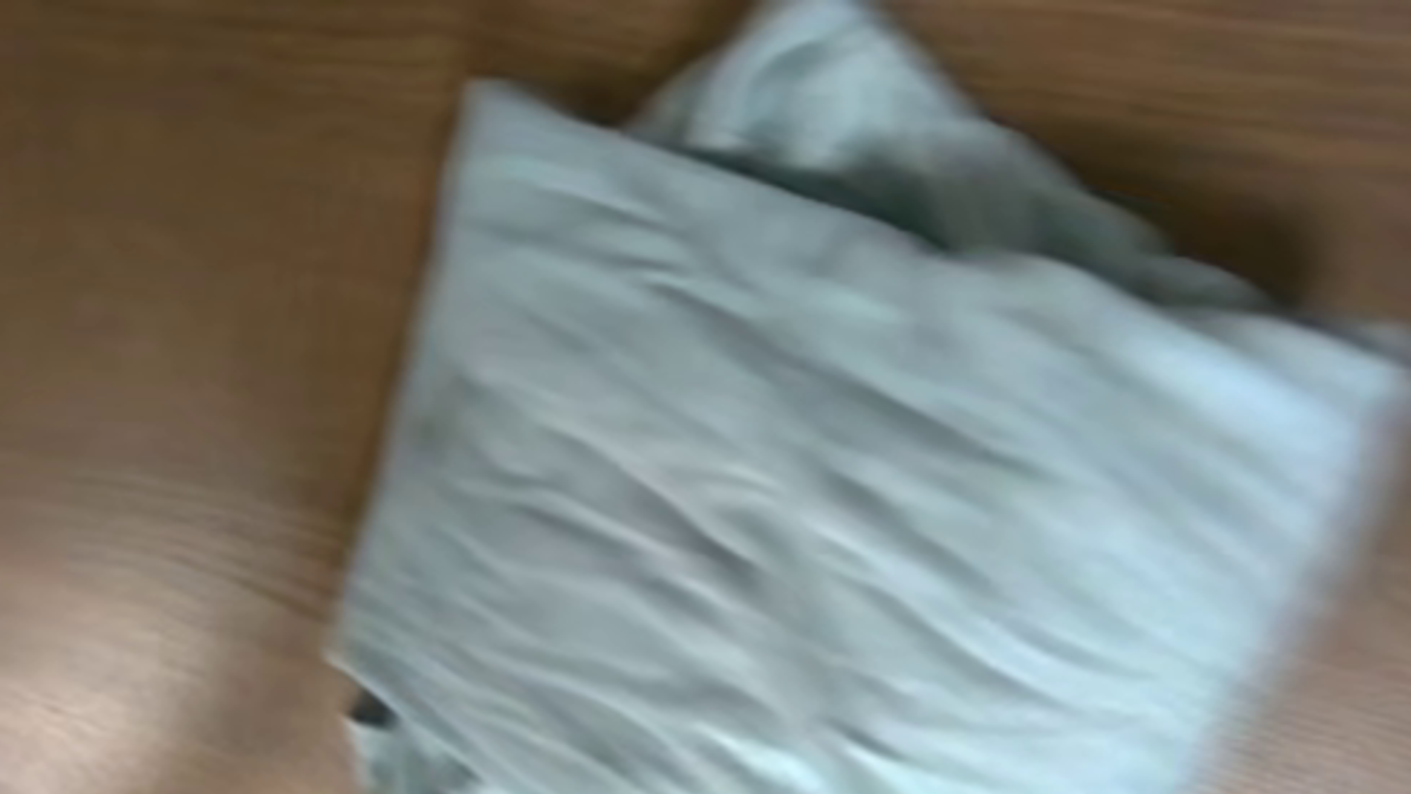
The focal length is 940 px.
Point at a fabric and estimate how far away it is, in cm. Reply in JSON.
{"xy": [881, 486], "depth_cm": 20.0}
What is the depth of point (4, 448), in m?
0.336
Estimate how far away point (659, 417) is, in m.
0.215
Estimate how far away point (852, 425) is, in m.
0.201
